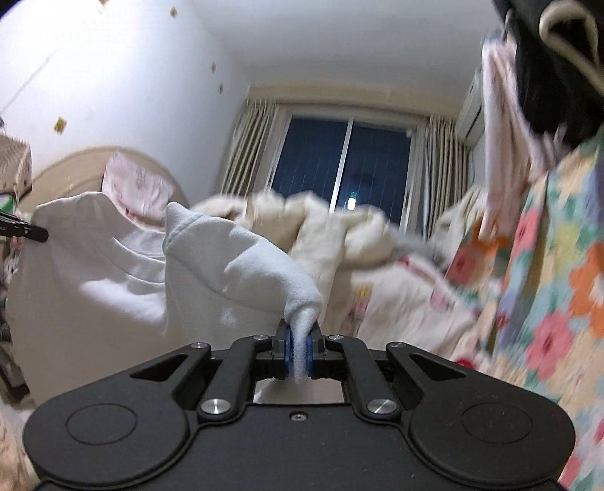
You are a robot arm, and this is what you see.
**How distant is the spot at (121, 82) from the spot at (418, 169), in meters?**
2.658 m

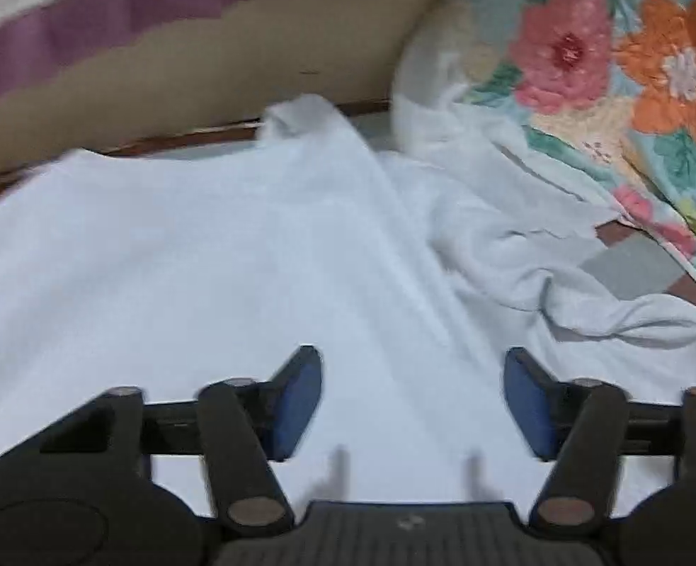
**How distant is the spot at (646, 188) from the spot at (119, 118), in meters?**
0.514 m

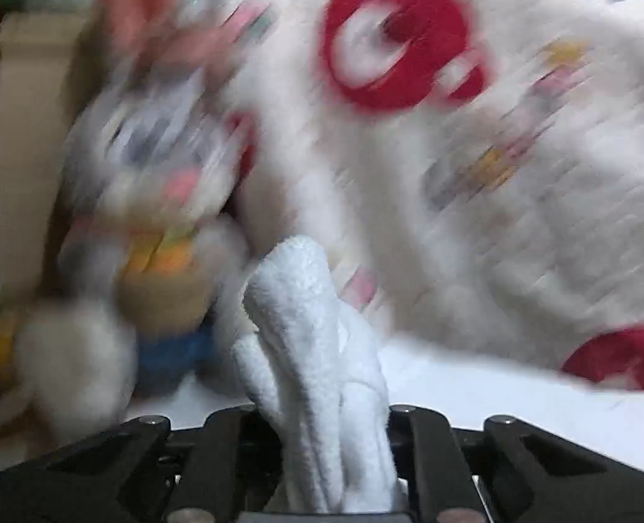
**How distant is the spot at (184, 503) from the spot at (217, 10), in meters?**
0.630 m

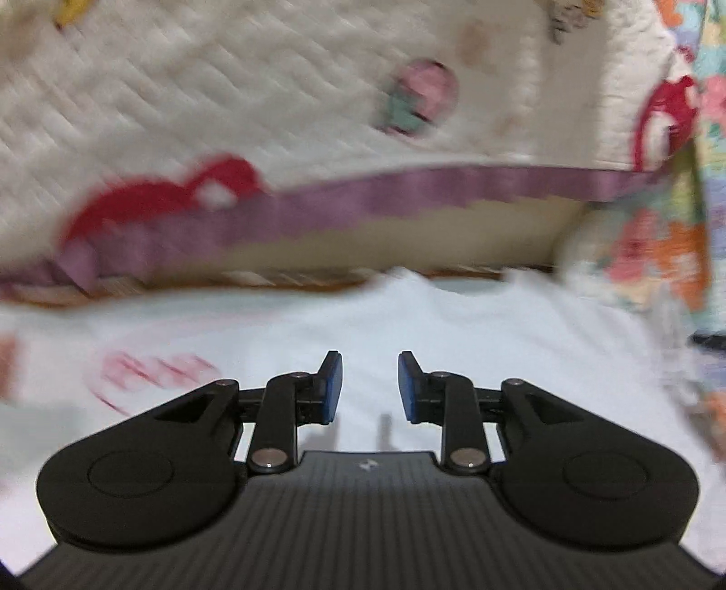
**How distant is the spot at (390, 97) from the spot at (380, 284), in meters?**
0.182 m

